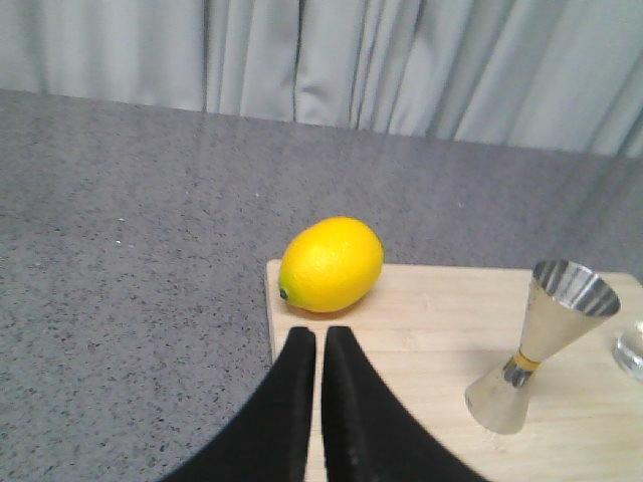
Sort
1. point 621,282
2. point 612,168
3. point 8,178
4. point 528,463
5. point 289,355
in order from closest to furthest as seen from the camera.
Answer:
point 289,355
point 528,463
point 8,178
point 621,282
point 612,168

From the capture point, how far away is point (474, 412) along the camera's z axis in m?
0.34

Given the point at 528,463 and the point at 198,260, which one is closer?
the point at 528,463

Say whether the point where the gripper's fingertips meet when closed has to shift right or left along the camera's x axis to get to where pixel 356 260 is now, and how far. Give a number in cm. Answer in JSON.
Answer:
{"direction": "right", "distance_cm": 2.5}

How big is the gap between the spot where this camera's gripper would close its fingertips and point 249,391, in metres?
0.24

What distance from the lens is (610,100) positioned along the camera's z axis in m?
0.77

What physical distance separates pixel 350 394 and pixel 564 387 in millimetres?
352

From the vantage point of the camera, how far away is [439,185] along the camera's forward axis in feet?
2.08

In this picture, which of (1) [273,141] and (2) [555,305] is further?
(1) [273,141]

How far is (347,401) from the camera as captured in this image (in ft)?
0.27

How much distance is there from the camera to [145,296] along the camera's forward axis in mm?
383

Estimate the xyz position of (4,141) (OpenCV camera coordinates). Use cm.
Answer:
(-32.6, -8.2, 51.4)

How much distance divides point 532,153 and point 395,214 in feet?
1.17

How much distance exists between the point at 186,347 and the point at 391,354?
0.15 meters

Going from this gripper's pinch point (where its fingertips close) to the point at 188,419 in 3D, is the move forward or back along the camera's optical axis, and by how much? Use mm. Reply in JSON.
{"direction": "forward", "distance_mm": 193}

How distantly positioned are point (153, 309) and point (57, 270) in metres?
0.08

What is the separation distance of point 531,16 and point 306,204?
41.1cm

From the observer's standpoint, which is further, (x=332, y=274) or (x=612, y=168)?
(x=612, y=168)

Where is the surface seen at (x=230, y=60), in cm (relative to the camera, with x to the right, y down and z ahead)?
(-11.7, -20.4, 63.3)

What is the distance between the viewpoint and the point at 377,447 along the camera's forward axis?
0.227 feet

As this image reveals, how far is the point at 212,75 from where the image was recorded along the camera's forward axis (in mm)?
651

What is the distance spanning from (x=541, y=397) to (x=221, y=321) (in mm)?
241

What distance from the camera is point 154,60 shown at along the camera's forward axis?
2.032 feet

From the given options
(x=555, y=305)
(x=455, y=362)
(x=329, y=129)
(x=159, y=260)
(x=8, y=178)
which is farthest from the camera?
(x=329, y=129)

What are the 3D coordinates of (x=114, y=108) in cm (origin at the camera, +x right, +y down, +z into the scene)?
(-25.8, -13.9, 61.8)

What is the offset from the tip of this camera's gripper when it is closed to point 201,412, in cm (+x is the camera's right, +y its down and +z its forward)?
(-7.6, 8.8, 19.9)

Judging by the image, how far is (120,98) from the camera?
0.64 m
